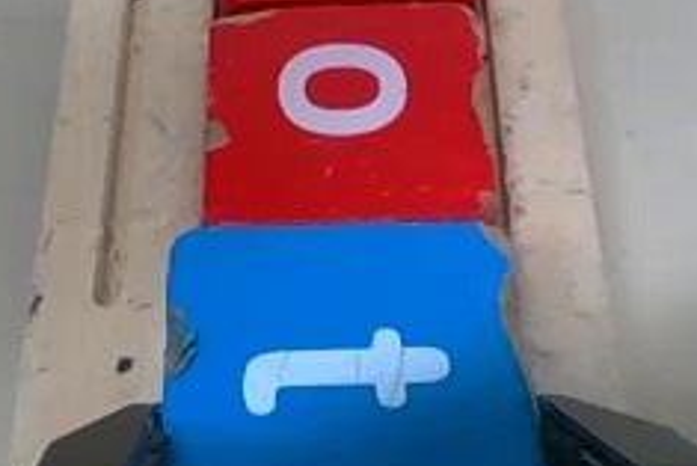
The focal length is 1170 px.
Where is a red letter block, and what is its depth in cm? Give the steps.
Position in the image: (342, 111)
Edges: (212, 116), (479, 110)
Size in the image = sqrt((479 - 212)^2 + (116 - 110)^2) = 267 px
Actual size: about 2.9 cm
Distance from the camera = focal length * actual size / size in the image = 1170 * 2.9 / 267 = 12.7 cm
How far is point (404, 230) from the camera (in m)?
0.103
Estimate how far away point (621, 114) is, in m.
0.140
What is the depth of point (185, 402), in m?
0.095
